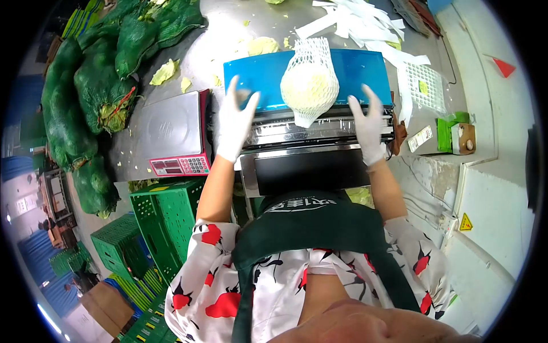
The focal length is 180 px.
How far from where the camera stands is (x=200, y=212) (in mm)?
372

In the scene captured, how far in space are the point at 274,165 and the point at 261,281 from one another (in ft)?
1.279

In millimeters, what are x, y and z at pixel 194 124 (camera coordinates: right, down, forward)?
(-253, -153, 535)

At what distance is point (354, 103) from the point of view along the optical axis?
31.3cm

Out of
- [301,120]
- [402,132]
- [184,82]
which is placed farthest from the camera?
[184,82]

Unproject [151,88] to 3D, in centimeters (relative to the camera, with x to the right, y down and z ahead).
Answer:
(-57.0, -38.9, 63.1)

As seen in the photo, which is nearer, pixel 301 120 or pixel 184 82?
pixel 301 120

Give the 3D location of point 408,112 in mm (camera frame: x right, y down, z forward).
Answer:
(540, -226, 502)

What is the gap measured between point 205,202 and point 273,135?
0.331m

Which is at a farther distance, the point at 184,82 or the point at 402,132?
the point at 184,82

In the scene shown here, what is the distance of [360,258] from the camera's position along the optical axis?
18.8 centimetres

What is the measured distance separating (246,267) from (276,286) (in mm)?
53

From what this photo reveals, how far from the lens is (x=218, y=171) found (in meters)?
0.367

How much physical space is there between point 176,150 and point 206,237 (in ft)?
1.335

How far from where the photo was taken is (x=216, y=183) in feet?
1.186

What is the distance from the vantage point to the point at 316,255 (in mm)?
200

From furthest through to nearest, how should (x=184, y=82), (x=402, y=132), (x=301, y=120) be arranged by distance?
1. (x=184, y=82)
2. (x=402, y=132)
3. (x=301, y=120)

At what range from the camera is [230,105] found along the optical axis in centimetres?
34.1

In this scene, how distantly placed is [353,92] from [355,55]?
0.118m

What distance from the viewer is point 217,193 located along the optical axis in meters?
0.360

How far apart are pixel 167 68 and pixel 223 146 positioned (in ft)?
2.004

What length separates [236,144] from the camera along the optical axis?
14.01 inches
